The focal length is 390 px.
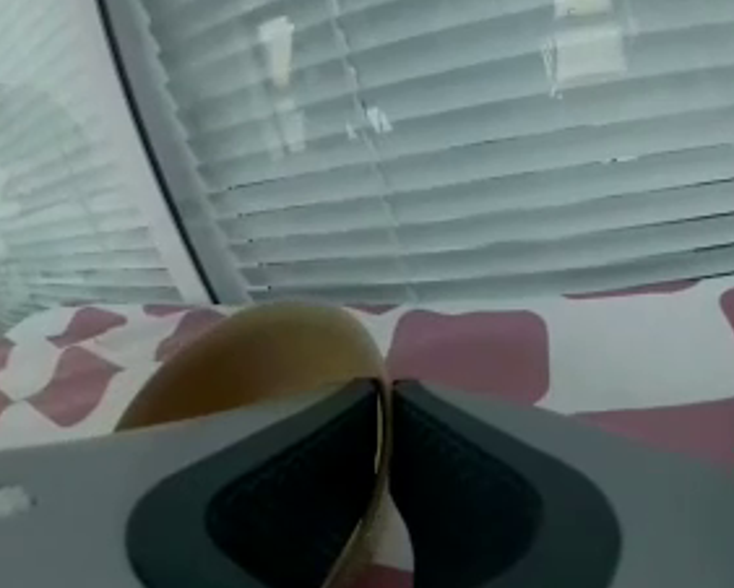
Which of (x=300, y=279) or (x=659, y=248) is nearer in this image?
(x=659, y=248)

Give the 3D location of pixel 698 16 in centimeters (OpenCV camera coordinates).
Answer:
(15.5, -12.0, 11.5)

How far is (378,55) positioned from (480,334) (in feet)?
0.51

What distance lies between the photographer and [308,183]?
0.24 meters

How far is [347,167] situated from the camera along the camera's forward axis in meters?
0.23

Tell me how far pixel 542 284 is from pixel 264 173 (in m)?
0.19

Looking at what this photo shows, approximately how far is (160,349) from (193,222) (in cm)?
9.7

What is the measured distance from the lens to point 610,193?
0.600ft

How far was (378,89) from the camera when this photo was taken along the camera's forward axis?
7.58 inches

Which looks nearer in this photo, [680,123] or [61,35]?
[680,123]

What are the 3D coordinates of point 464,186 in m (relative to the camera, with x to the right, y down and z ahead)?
(0.055, -0.059, 0.210)

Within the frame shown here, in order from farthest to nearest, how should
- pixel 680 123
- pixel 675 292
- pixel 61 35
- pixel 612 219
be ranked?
pixel 61 35
pixel 612 219
pixel 675 292
pixel 680 123

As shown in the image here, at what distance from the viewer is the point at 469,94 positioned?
0.18m

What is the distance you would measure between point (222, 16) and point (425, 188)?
16.5cm

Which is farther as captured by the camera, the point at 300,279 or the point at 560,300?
the point at 300,279

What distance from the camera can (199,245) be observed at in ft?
0.97

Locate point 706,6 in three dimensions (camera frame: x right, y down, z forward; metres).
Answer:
(0.158, -0.124, 0.111)

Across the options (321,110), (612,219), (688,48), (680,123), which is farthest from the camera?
(321,110)

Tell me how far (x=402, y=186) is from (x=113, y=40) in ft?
0.74

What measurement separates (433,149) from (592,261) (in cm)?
11.4

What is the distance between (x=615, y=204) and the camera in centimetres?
18.5

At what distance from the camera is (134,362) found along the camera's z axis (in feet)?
0.87

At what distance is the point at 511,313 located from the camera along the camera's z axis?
0.20m
